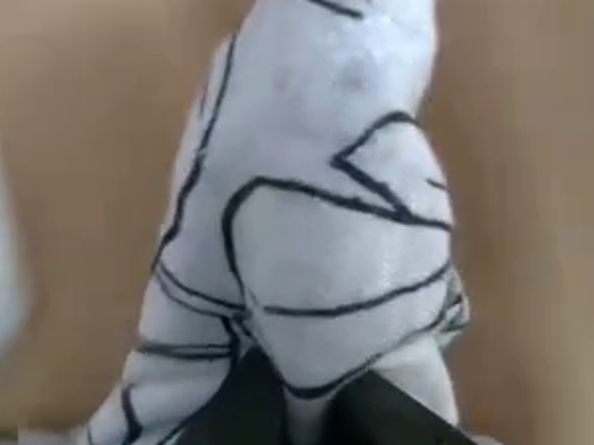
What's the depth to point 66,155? About 12.1 cm from the camera.
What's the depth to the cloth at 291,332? About 8.8 cm from the camera.
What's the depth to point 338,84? About 8.7 cm from the camera.
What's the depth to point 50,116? About 11.9 cm from the camera.
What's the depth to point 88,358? About 13.4 cm from the camera.
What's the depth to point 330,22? About 8.8 cm from the camera.
